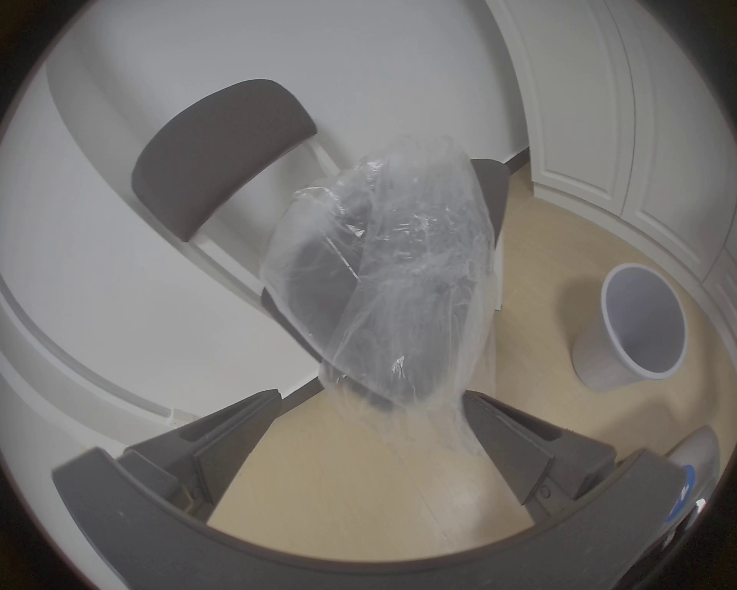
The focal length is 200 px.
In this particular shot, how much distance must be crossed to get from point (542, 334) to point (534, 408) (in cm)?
20.0

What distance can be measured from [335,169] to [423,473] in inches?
31.82

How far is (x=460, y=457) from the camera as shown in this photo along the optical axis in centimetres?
37.4

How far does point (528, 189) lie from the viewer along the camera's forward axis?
716 mm

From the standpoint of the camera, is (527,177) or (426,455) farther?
(527,177)

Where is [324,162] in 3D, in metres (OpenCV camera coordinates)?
(-0.107, -0.327, 0.430)

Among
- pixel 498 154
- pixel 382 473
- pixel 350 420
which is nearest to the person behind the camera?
pixel 382 473

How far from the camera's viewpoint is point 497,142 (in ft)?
2.230

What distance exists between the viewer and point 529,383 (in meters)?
0.389

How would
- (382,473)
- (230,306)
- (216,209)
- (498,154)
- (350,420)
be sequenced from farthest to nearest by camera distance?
(498,154), (350,420), (382,473), (230,306), (216,209)

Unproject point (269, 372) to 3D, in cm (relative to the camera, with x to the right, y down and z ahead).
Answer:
(-29.4, 23.2, 53.5)

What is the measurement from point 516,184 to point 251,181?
3.784 ft

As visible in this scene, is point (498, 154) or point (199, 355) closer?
point (199, 355)

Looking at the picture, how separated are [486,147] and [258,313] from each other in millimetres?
1086

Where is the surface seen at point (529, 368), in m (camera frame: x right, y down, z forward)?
(0.420, 0.193, 0.408)

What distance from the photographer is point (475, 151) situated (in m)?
0.673

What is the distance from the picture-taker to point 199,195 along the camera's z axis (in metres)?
0.254

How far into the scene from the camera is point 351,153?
1.746 ft

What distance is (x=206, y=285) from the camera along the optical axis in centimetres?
33.1

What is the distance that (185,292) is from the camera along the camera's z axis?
1.040ft

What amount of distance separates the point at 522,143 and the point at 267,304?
1.366m

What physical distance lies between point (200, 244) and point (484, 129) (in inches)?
42.58

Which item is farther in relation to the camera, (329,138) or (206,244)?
(329,138)
